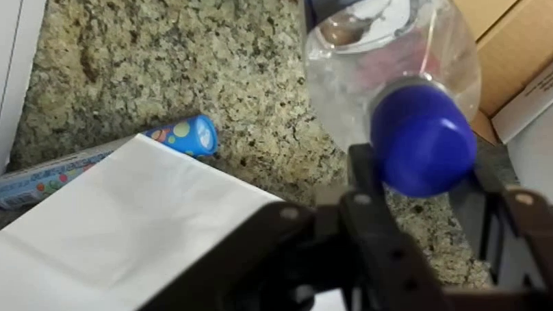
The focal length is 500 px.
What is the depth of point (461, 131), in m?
0.148
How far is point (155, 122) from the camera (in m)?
0.454
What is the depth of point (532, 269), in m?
0.096
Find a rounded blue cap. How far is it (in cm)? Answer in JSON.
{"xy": [422, 137], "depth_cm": 14.8}
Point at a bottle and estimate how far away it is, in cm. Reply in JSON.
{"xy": [389, 46], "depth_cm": 18.5}
